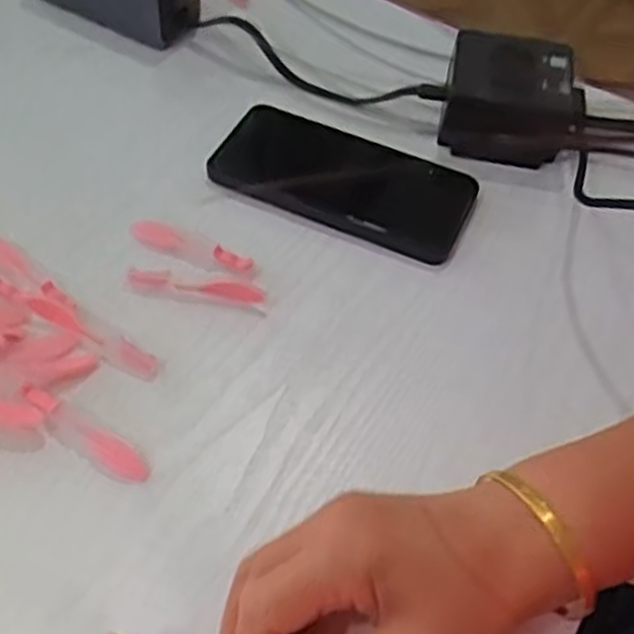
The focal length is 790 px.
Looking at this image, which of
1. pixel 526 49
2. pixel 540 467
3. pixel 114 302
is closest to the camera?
pixel 540 467

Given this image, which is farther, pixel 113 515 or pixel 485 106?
pixel 485 106

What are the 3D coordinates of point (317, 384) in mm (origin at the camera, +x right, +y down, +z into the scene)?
(0, 35, 409)

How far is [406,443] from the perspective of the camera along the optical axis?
0.391 metres

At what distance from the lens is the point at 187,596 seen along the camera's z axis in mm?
338

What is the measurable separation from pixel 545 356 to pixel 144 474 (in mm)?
216

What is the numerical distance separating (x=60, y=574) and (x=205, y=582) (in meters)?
0.061

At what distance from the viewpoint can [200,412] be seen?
0.396 meters

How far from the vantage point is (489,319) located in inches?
17.32

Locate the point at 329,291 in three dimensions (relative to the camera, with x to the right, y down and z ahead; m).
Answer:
(0.007, -0.014, 0.447)

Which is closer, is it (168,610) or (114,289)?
(168,610)

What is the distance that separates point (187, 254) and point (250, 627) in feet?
0.727

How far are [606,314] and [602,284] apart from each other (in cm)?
2.1

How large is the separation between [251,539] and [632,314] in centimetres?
25.2

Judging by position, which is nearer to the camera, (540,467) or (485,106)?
(540,467)

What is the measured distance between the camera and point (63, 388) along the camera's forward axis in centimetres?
39.2

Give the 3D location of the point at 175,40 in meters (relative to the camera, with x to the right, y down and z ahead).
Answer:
(-0.104, -0.203, 0.576)

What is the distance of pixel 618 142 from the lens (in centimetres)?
53.1

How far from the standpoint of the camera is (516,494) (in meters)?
0.311

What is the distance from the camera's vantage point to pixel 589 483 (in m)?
0.316

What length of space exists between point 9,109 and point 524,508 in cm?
40.3

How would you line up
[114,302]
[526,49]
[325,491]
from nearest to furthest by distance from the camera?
[325,491] < [114,302] < [526,49]

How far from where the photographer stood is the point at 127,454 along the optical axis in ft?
1.227
